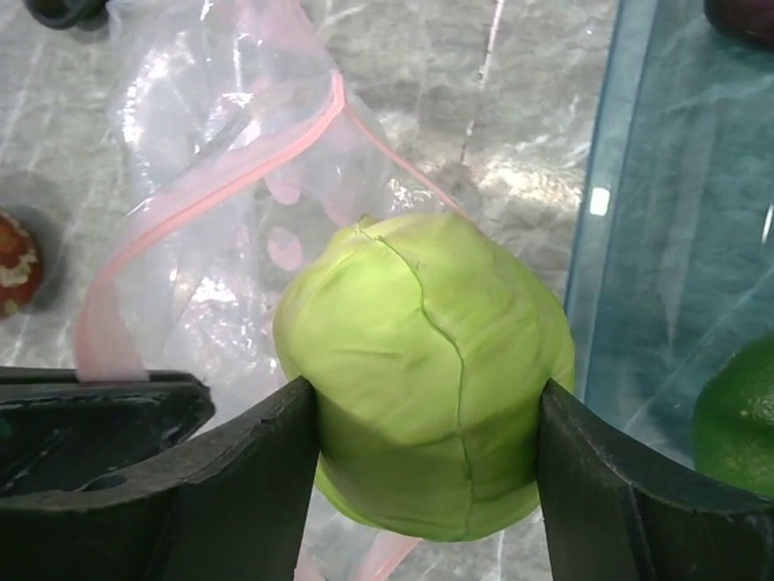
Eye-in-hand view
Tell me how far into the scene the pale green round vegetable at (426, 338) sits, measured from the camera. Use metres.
Roughly 0.12 m from the viewpoint.
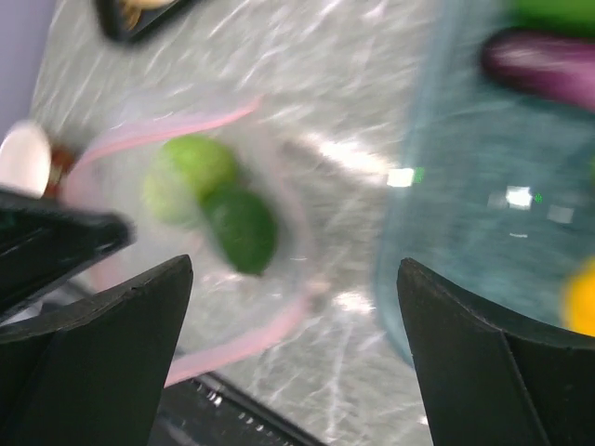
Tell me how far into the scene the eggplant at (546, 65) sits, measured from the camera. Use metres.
Roughly 0.26 m from the viewpoint.
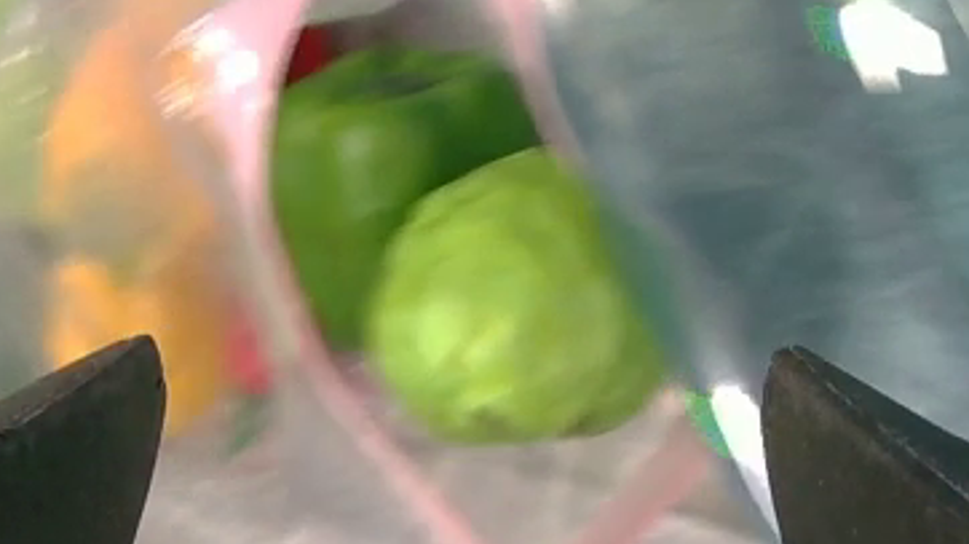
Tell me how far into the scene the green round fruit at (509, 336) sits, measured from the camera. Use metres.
Roughly 0.23 m from the viewpoint.
